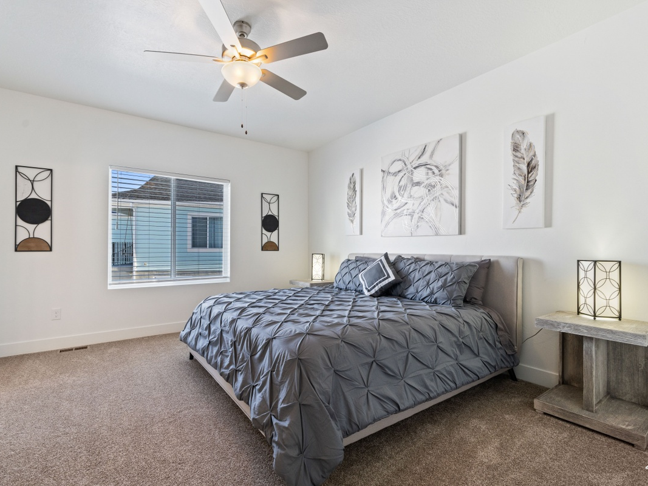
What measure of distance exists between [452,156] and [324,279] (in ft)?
7.89

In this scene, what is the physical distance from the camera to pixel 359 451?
1.75 m

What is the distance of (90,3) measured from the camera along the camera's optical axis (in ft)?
6.74

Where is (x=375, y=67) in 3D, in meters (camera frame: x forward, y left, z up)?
(2.88, -0.44, 1.53)

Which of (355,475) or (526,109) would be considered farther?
(526,109)

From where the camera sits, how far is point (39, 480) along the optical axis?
1456mm

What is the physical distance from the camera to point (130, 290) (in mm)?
3823

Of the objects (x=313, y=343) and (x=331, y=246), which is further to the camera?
(x=331, y=246)

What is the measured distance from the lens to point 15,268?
10.4 feet

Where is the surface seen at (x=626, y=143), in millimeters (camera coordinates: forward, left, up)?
(2281, -2005, 660)

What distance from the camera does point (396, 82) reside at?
10.3 ft

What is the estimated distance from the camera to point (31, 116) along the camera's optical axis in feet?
10.6

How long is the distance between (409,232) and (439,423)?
2029mm

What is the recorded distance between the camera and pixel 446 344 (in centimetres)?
214

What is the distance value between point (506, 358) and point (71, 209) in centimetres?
444

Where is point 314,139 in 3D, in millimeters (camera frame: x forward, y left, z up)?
(4803, 152, 1521)

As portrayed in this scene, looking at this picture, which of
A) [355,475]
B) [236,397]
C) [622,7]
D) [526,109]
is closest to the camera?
[355,475]

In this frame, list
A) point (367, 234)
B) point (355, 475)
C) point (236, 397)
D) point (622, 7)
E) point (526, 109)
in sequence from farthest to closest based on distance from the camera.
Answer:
1. point (367, 234)
2. point (526, 109)
3. point (622, 7)
4. point (236, 397)
5. point (355, 475)

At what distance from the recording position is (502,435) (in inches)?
76.5

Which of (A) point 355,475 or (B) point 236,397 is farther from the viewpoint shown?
(B) point 236,397

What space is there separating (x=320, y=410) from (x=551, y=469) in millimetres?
1213

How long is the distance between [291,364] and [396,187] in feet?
9.09

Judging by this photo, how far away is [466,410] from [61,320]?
13.0ft
